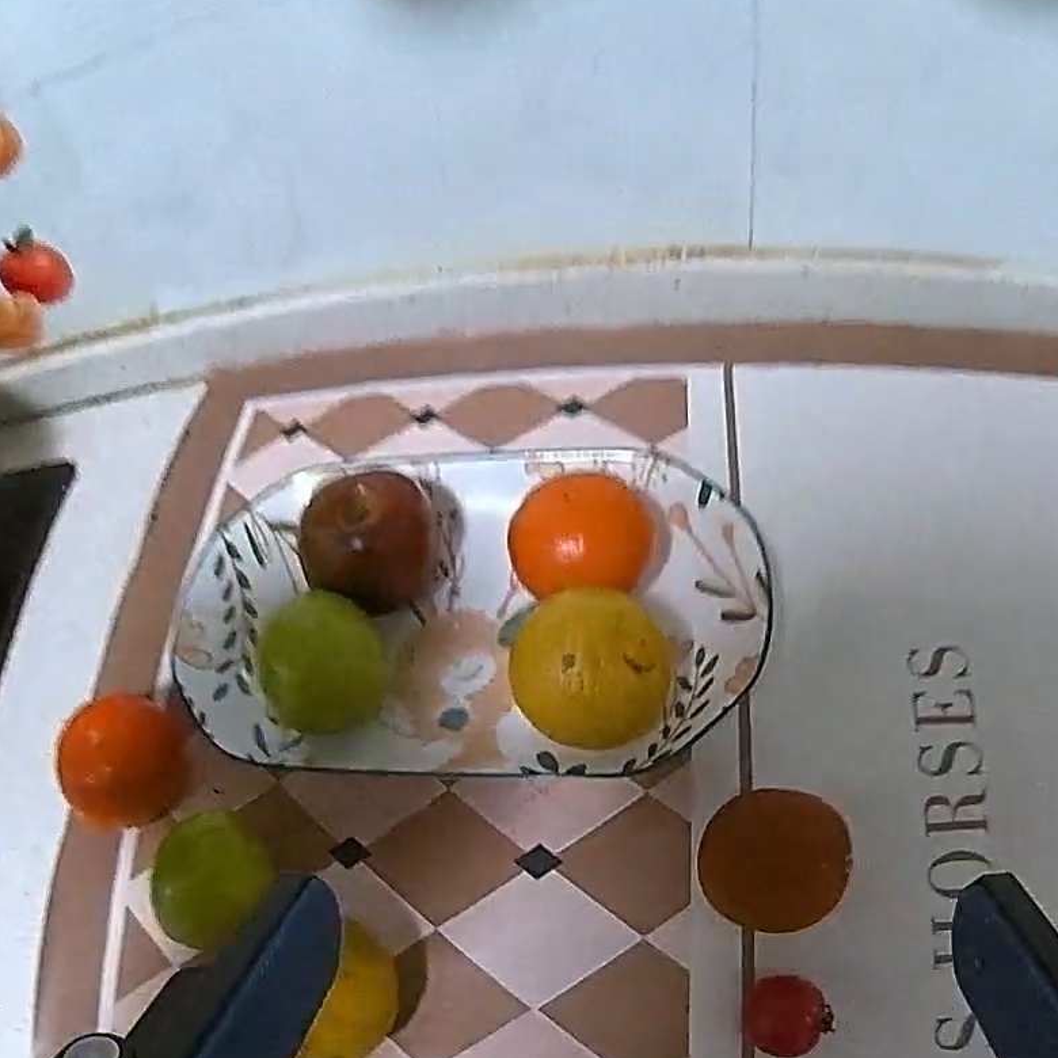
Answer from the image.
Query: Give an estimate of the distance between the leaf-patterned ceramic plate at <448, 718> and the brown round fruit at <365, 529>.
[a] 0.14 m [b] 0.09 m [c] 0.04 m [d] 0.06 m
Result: b
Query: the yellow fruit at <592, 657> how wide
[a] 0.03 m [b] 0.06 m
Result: b
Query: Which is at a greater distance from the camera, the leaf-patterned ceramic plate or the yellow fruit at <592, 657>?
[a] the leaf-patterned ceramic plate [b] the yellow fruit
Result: a
